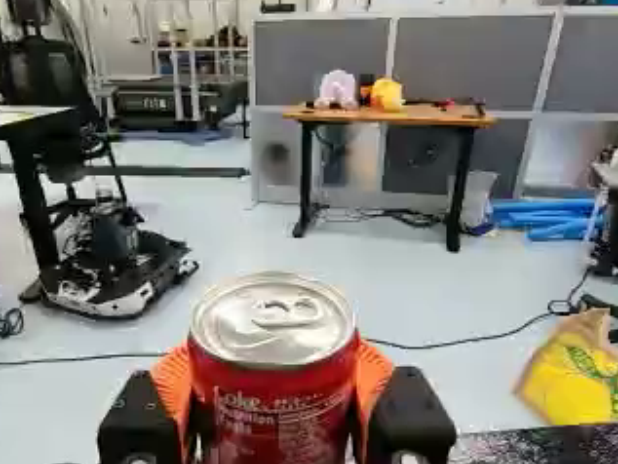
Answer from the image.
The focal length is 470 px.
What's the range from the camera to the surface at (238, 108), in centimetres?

The camera sees the surface at (238, 108) at a depth of 614.8 centimetres.

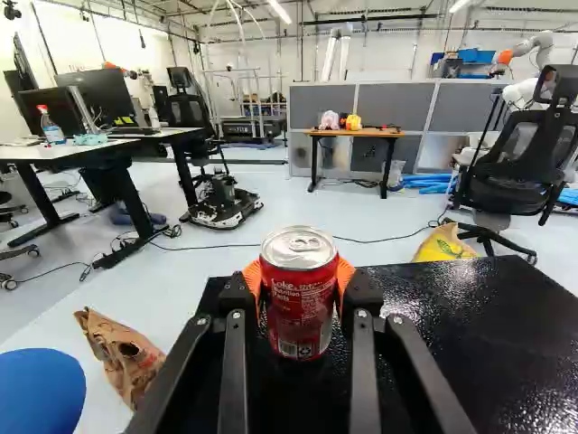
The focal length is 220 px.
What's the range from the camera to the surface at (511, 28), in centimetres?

The camera sees the surface at (511, 28) at a depth of 522.3 centimetres.

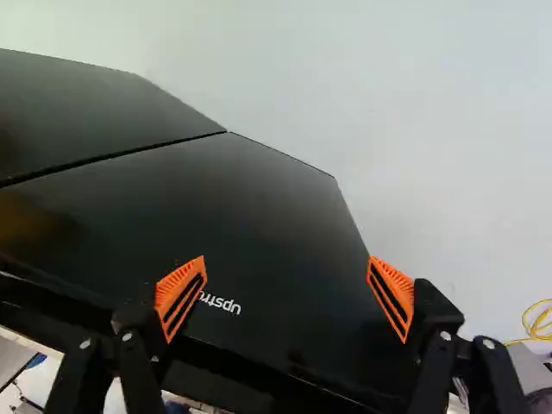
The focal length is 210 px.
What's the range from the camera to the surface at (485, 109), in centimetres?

The camera sees the surface at (485, 109) at a depth of 70.8 centimetres.

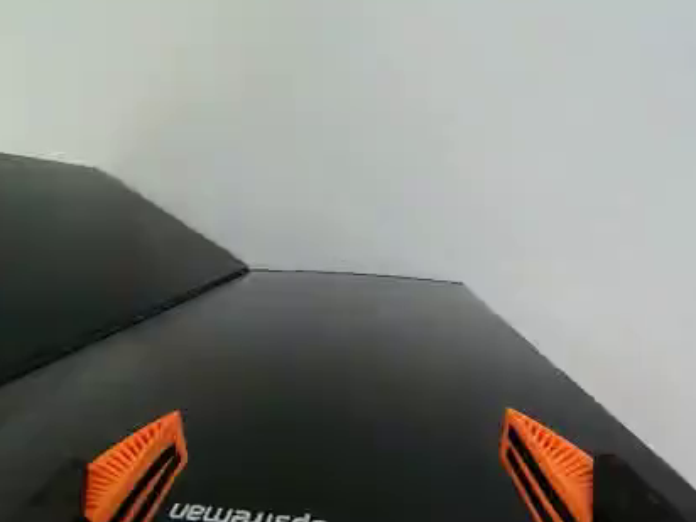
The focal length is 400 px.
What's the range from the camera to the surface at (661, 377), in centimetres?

The camera sees the surface at (661, 377) at a depth of 86.0 centimetres.

